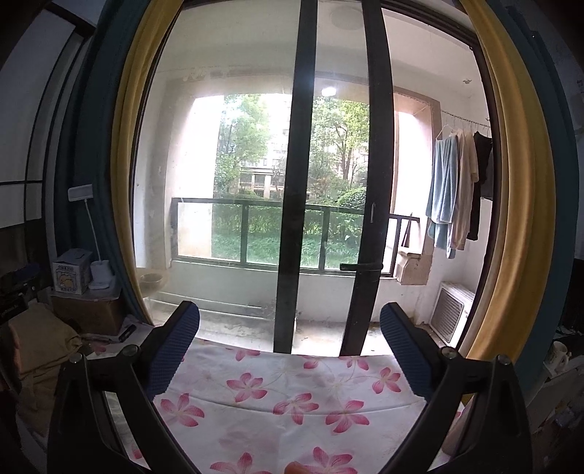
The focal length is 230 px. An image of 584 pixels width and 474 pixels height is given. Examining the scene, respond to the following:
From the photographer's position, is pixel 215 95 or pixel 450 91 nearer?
pixel 215 95

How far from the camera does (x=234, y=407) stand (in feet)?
1.279

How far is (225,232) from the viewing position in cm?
68.5

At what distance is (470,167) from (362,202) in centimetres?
99.6

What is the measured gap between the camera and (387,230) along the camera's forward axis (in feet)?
1.953

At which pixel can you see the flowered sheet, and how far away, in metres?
(292, 401), 0.426 metres

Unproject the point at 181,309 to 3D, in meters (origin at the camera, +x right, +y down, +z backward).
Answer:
(-0.053, 0.033, -0.098)

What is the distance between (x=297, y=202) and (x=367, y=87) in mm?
432

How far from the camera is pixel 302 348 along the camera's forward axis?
2.341 feet

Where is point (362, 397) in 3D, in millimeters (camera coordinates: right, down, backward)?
(176, 378, -427)

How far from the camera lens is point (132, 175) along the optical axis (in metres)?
0.568

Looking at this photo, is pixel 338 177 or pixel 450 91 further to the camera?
pixel 450 91

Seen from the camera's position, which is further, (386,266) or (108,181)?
(386,266)

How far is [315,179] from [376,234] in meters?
0.231

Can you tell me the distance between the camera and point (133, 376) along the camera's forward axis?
51 mm

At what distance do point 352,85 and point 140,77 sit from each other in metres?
0.635

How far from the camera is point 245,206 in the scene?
26.12 inches

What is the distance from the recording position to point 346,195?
0.611m

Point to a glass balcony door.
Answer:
[292, 182]
